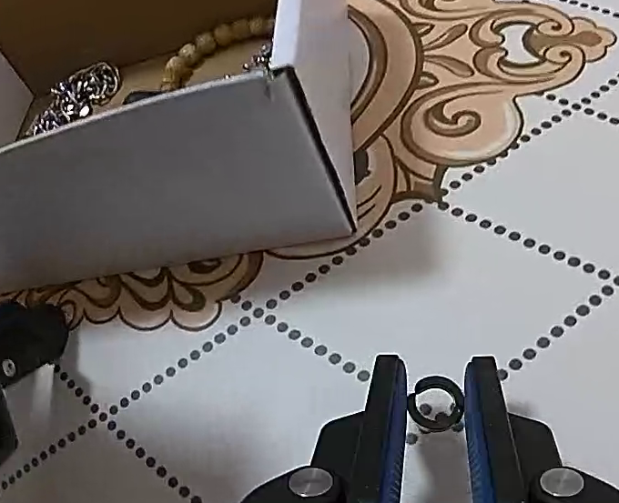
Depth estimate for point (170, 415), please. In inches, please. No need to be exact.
6 in
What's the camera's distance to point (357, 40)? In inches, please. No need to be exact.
9 in
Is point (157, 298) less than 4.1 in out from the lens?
No
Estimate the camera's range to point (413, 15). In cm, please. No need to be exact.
22 cm
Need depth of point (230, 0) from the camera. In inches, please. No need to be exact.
9 in
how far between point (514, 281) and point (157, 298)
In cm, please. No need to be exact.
11 cm
